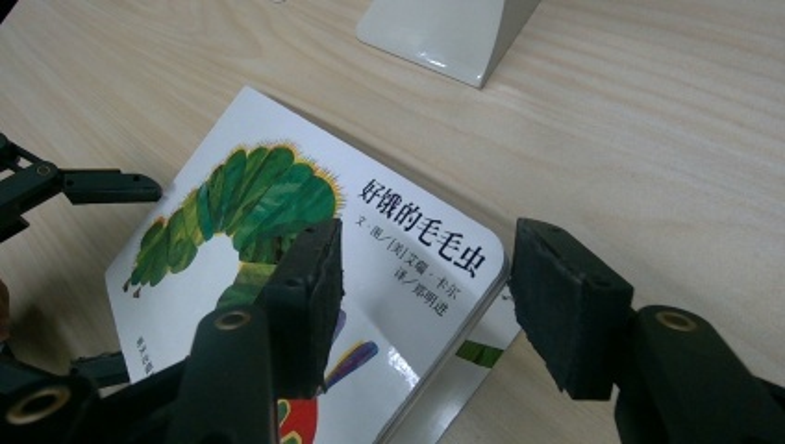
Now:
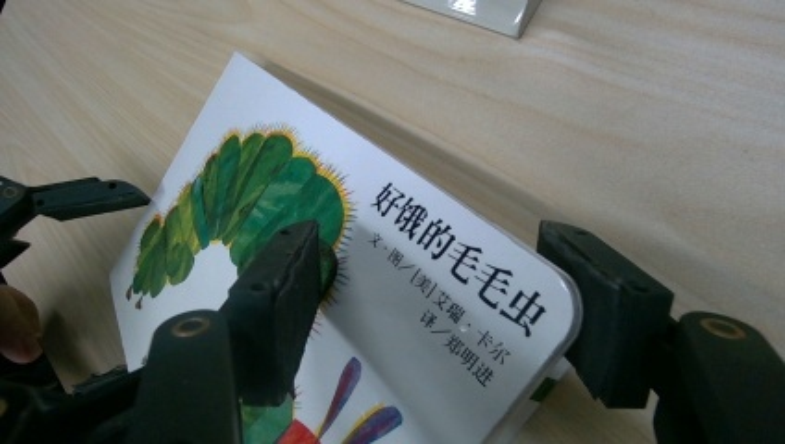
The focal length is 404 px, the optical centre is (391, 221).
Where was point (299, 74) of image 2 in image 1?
[301, 103]
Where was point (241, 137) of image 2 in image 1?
[248, 151]
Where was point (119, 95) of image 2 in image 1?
[124, 109]
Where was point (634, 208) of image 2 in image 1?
[561, 214]
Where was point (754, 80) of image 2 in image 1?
[637, 129]
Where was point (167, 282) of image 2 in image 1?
[168, 271]
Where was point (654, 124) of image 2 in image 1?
[575, 155]
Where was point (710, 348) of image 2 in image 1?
on the gripper
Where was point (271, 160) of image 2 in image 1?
[274, 167]
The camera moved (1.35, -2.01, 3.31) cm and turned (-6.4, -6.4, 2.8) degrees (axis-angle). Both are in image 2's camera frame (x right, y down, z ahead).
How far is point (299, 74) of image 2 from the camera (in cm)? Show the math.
Match in image 1: (301, 103)
Lens distortion: small
With the camera's turn undone = (301, 103) rotated by (6.4, 6.4, -2.8) degrees = (338, 59)
Parallax in x = 338 - 299 = 39 px
Pixels from centre = 338 - 391 = -53 px
Depth = (focal length * move right - pixels from centre * move ahead) / parallax = (404 * 1.35 - (-53) * 3.31) / 39 = (545.4 - (-175.43)) / 39 = 720.83 / 39 = 18.5 cm
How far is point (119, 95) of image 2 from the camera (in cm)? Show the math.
Match in image 1: (124, 109)
Lens distortion: small
With the camera's turn undone = (124, 109) rotated by (6.4, 6.4, -2.8) degrees = (171, 80)
Parallax in x = 171 - 119 = 52 px
Pixels from centre = 171 - 391 = -220 px
Depth = (focal length * move right - pixels from centre * move ahead) / parallax = (404 * 1.35 - (-220) * 3.31) / 52 = (545.4 - (-728.2)) / 52 = 1273.6 / 52 = 24.5 cm
